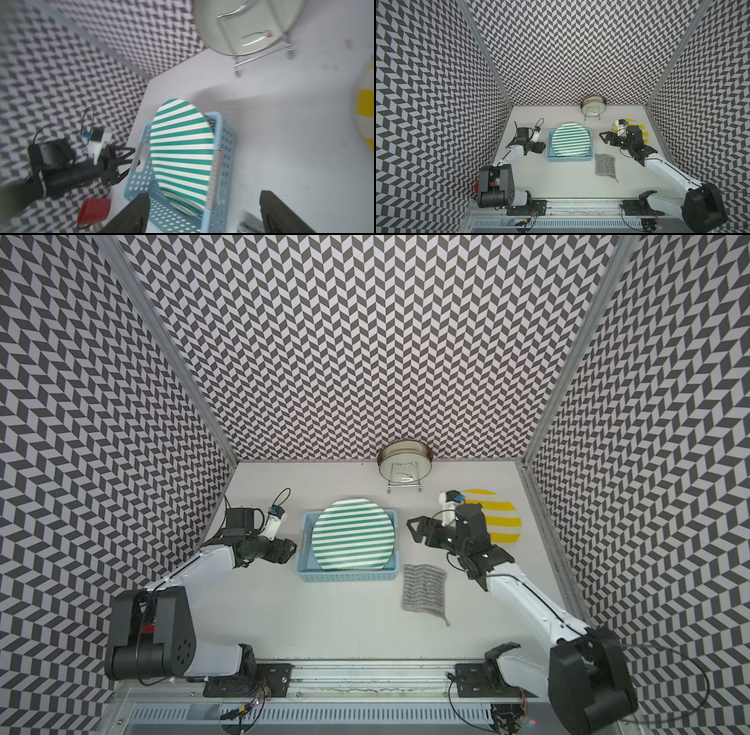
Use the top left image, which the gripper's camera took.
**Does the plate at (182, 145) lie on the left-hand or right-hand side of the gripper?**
The answer is left.

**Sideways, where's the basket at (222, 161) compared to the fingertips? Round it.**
Roughly 5 cm to the right.

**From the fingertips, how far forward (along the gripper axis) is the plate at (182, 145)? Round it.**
The plate at (182, 145): 17 cm.

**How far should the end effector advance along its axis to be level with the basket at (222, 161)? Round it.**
About 11 cm along the axis.

